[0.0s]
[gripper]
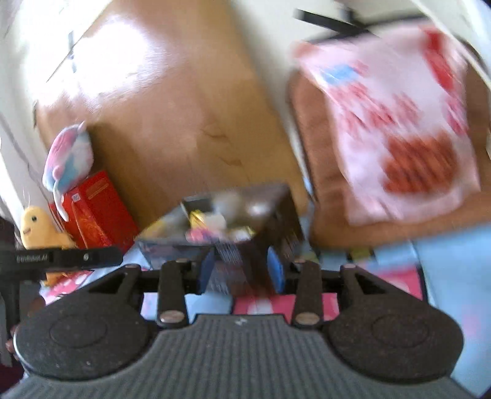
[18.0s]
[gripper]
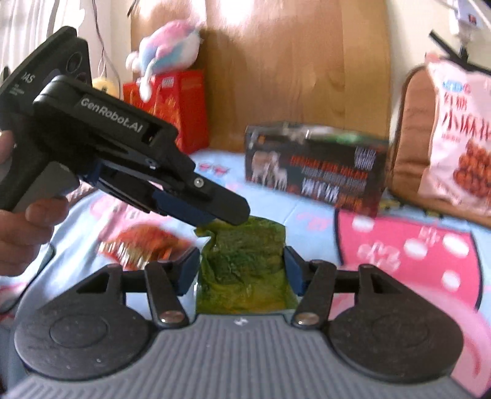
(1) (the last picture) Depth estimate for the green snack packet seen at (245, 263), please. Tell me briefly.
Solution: Looks like 13 centimeters.
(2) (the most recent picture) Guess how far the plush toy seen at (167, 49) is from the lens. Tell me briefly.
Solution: Approximately 39 centimeters.
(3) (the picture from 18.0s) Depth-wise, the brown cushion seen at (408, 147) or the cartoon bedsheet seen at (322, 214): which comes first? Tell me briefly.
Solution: Should be the cartoon bedsheet.
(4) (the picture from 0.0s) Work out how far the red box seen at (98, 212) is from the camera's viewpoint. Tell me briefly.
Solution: 46 centimeters or so.
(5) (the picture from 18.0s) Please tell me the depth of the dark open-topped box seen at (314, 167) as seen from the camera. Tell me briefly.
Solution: That's 27 centimeters.
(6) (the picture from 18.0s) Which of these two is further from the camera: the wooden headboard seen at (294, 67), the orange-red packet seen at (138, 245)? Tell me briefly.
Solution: I'd go with the wooden headboard.
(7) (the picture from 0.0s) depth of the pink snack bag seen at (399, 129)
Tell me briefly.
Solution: 19 centimeters, roughly.
